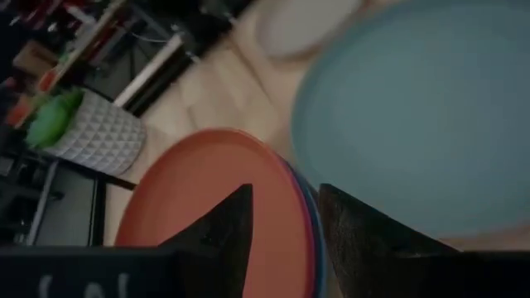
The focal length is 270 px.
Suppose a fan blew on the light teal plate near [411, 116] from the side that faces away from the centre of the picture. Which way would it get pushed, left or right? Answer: left
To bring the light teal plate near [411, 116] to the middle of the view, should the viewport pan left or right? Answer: right
